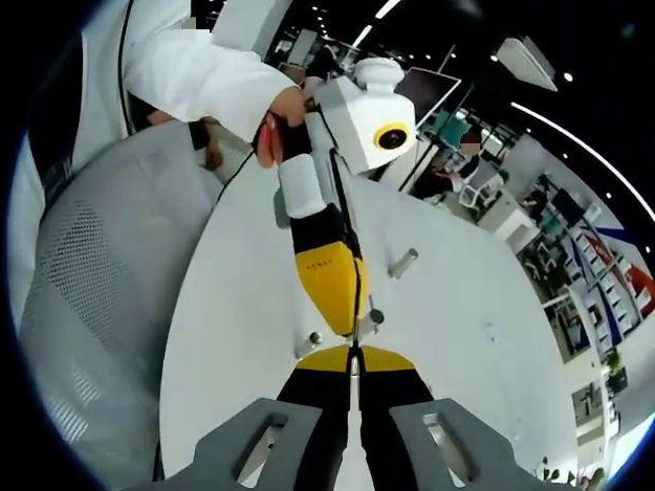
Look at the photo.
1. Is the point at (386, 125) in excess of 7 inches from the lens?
no
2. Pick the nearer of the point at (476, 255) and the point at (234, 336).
the point at (234, 336)
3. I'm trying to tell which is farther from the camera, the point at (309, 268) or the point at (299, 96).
the point at (299, 96)
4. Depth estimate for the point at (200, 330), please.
about 8.3 inches
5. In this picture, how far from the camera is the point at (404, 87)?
about 27.1 inches
